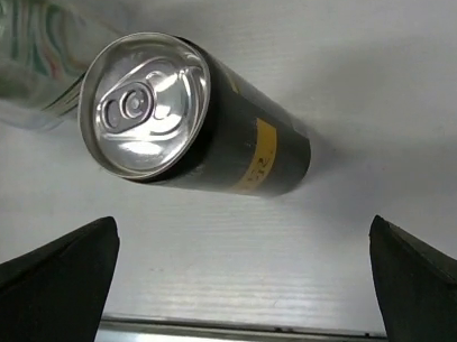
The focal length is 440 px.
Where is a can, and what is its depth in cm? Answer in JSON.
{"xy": [170, 118], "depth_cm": 15.2}
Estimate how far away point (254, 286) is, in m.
0.287
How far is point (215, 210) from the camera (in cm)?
30.2
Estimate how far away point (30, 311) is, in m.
0.096
